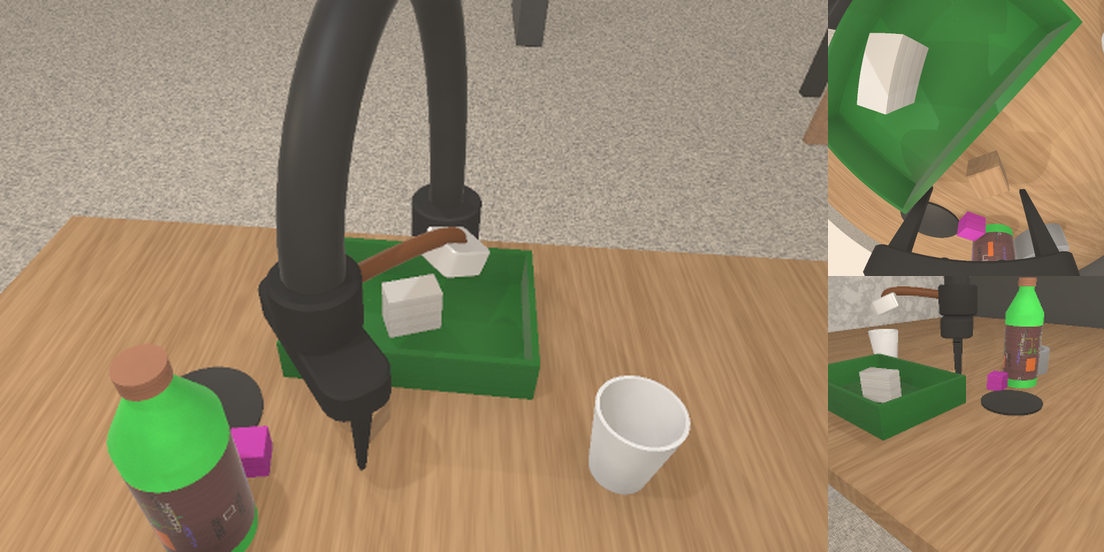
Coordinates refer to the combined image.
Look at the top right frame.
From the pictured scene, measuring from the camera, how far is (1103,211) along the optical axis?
0.179 m

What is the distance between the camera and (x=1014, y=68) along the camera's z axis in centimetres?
11.2

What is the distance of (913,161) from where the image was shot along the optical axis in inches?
6.25

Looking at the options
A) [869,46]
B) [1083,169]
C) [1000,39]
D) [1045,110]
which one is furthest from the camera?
[1083,169]

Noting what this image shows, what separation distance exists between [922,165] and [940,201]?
6.2 cm

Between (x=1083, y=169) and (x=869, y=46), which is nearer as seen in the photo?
(x=869, y=46)

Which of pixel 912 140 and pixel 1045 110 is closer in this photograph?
pixel 1045 110

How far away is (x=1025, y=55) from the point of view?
0.106 meters

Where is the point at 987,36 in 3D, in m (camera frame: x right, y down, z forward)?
(0.017, -0.087, 0.103)

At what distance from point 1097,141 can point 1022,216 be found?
0.149m

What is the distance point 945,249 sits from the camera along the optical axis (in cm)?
24.7

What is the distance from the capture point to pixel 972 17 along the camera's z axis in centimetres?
9.7

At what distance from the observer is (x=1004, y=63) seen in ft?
0.365

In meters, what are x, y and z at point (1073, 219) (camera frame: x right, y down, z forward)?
(0.194, 0.150, 0.186)

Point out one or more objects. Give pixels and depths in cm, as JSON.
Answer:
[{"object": "block", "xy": [890, 71], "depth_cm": 7.7}, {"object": "cube", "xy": [987, 175], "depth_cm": 12.1}, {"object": "tray", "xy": [945, 86], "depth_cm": 12.4}, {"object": "coaster", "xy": [937, 222], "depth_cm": 19.9}]

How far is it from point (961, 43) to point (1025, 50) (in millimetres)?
56

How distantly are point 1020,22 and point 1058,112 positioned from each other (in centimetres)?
9.4

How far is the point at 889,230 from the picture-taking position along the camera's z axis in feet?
0.805
